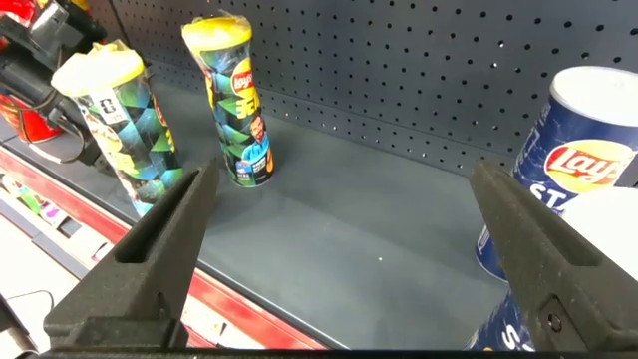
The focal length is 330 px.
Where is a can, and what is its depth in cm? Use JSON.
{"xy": [217, 36], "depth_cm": 31.4}
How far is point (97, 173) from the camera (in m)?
0.49
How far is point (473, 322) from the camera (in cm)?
30.5
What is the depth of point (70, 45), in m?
0.36
